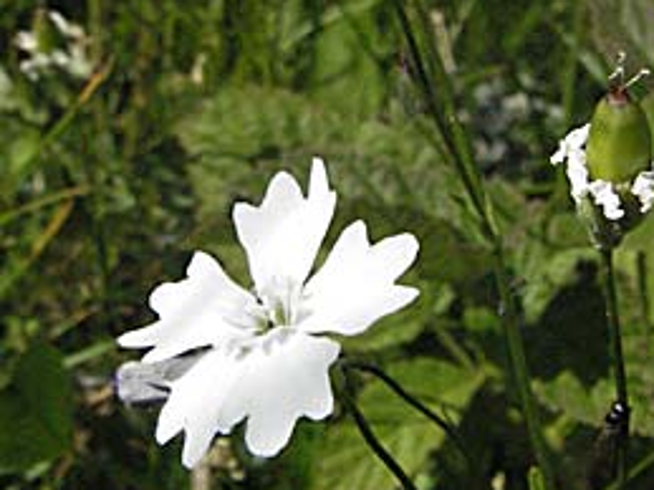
closer to viewer the point at x=145, y=114 vs the point at x=225, y=311: the point at x=225, y=311
the green seed capsule at pixel x=617, y=140 distance to camera: 167 mm
the white flower at pixel x=271, y=319 observed depth: 176 mm
the point at x=102, y=324 range from camera: 262 mm
distance from the white flower at pixel x=271, y=319 to the green seed capsule at pixel x=617, y=140: 29 mm
distance between the point at x=102, y=324 and the point at x=147, y=56: 41 mm
spatial distance the point at x=225, y=311 to the point at x=145, y=114: 114 mm
